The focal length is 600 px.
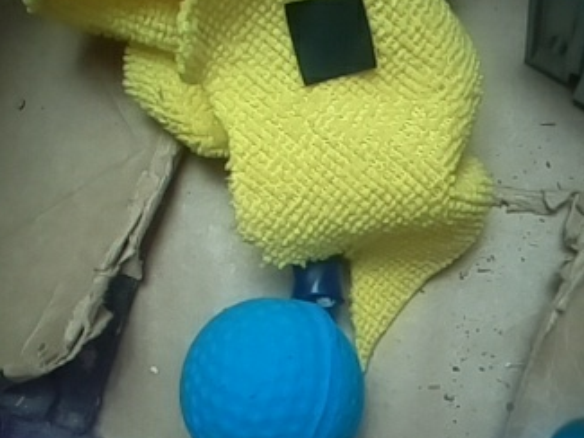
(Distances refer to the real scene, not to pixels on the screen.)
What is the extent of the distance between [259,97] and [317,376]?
0.059 metres

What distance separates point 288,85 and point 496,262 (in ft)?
0.237

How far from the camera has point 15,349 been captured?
16.4cm

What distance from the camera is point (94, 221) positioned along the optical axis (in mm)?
172

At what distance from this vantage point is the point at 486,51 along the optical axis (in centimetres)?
16.5

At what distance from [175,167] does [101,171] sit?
0.025m

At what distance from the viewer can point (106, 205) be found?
17.3 centimetres

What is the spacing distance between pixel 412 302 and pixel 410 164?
0.047 metres

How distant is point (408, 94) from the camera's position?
0.124m

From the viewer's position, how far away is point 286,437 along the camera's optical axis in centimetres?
11.8

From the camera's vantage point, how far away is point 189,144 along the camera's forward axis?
159 millimetres

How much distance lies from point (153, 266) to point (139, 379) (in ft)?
0.105

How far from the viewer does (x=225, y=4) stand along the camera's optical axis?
0.390ft

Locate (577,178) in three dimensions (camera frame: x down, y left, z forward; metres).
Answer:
(-0.011, -0.073, 0.153)

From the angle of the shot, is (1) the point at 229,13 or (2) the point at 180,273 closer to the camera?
(1) the point at 229,13

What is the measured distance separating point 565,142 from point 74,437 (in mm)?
151

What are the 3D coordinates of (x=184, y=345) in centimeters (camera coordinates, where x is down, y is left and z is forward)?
(3.5, 3.0, 16.1)

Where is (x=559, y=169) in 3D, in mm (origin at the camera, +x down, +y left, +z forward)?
(-13, -69, 155)

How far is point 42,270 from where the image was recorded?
0.560 feet
